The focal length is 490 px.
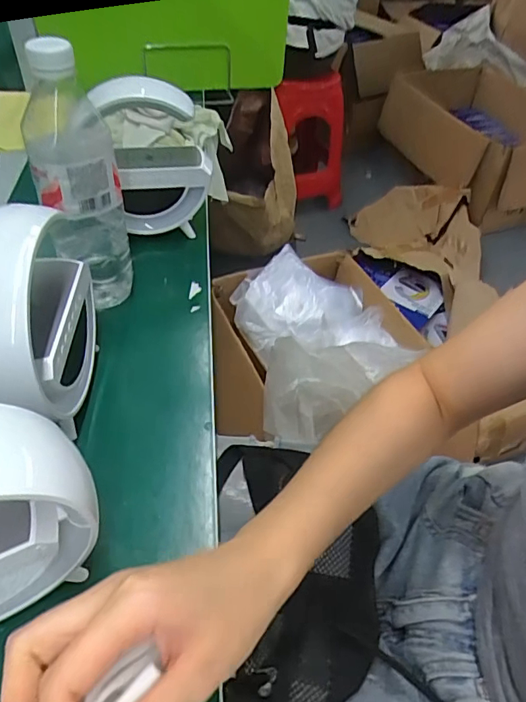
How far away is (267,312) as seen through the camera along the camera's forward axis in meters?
1.17

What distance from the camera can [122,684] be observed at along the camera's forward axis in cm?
21.7

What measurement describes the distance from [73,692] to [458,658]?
306 mm

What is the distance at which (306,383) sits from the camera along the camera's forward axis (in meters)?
0.79

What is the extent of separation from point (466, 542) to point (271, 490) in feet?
0.65

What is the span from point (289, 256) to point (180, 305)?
2.361ft

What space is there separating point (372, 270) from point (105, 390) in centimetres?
107.1

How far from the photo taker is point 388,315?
1.21 metres

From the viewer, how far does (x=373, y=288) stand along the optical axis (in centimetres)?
127.9

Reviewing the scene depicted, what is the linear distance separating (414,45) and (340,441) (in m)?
2.71

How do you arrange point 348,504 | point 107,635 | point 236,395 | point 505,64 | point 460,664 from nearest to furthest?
point 107,635 < point 348,504 < point 460,664 < point 236,395 < point 505,64

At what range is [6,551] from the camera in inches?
9.60

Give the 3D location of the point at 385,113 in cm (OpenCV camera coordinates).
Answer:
(54.2, -105.0, 216.7)

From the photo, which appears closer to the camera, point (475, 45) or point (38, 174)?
point (38, 174)

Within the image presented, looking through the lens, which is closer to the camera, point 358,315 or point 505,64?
point 358,315

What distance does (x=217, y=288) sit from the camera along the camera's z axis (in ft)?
3.87

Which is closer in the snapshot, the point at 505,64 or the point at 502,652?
the point at 502,652

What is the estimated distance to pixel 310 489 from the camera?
0.31 m

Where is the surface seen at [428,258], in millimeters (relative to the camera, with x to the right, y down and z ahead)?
(466, -258, 1374)

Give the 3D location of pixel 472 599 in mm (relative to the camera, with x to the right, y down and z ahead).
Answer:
(173, 205, 403)

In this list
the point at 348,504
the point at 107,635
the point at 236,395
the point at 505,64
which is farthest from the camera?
the point at 505,64

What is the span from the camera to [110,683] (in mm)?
216

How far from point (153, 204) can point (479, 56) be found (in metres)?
2.35
